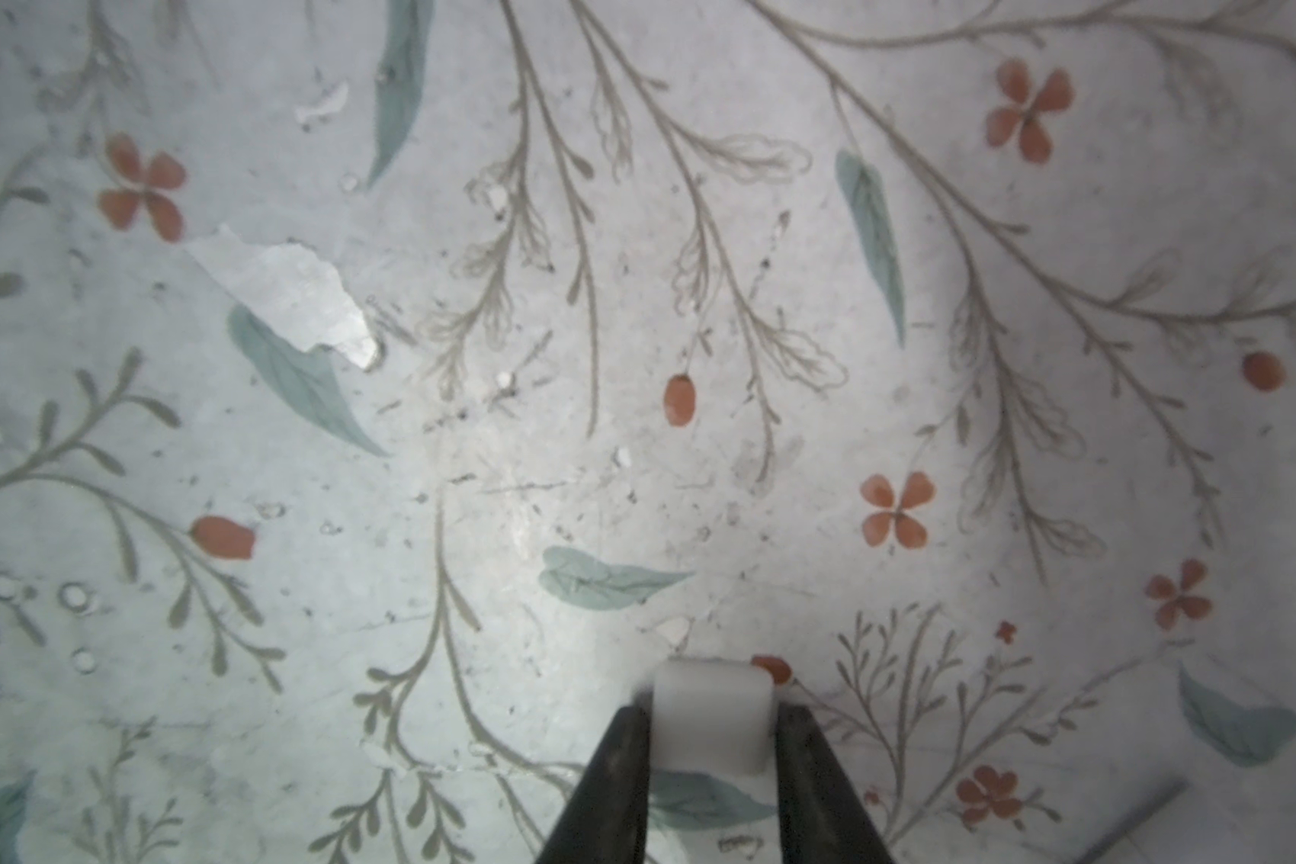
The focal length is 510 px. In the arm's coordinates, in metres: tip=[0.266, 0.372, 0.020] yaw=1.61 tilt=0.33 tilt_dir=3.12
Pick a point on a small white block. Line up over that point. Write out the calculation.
Small white block: at (710, 698)
Spot straight below the gripper: (716, 740)
Offset right in the image ≈ -0.002 m
Offset up in the image ≈ 0.009 m
Image right, in the arm's axes = (cos(yaw), sin(yaw)) = (cos(1.61), sin(1.61)) = (-0.039, 0.999)
Image up, in the arm's axes = (-sin(yaw), cos(yaw)) = (-0.999, -0.039)
Move = offset right * image right + offset up * image up = -0.002 * (-0.039, 0.999) + 0.009 * (-0.999, -0.039) = (-0.009, -0.002) m
Target = tip + move = (0.266, 0.372) + (-0.009, -0.002) = (0.257, 0.370) m
Length of the move = sqrt((-0.009)^2 + (-0.002)^2) = 0.009 m
Already lined up (within 0.02 m)? 0.009 < 0.02, so yes
